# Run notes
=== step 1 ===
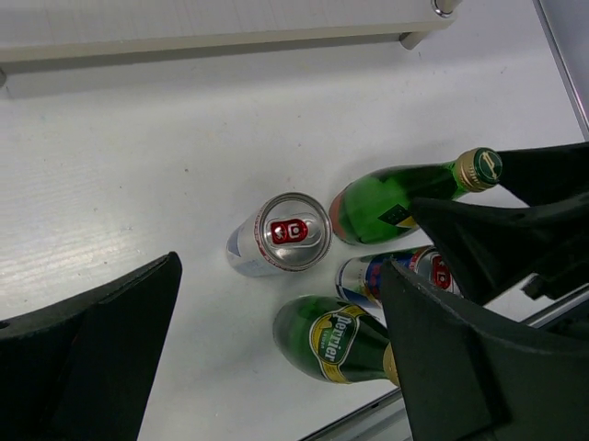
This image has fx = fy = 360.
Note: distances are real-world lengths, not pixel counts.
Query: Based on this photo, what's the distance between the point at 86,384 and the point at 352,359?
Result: 0.177 m
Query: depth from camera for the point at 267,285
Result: 0.357 m
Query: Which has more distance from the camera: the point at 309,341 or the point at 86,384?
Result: The point at 309,341
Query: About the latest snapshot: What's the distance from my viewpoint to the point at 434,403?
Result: 0.092 m
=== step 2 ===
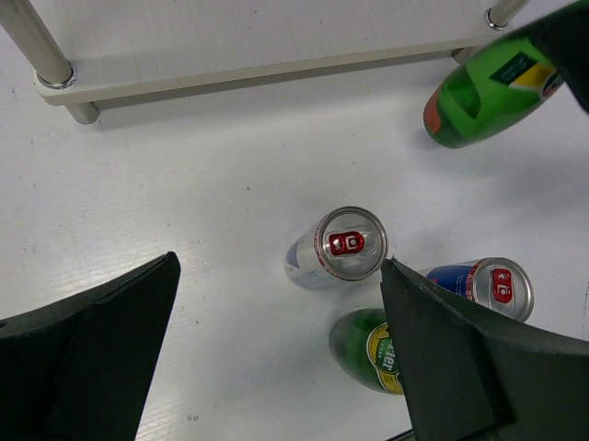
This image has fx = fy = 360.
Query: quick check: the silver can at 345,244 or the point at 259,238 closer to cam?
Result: The silver can at 345,244
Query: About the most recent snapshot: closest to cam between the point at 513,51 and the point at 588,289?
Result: The point at 513,51
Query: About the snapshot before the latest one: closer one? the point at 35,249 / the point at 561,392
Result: The point at 561,392
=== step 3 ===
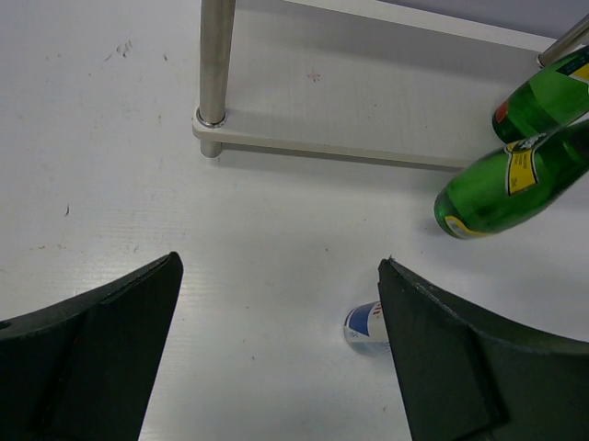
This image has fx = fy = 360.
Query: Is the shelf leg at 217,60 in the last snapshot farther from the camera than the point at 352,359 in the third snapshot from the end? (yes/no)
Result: Yes
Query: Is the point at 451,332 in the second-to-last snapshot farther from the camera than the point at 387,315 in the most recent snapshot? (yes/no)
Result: No
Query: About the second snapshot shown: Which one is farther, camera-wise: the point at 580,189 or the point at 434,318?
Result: The point at 580,189
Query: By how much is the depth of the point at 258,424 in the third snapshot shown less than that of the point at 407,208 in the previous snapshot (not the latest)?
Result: 0.067 m
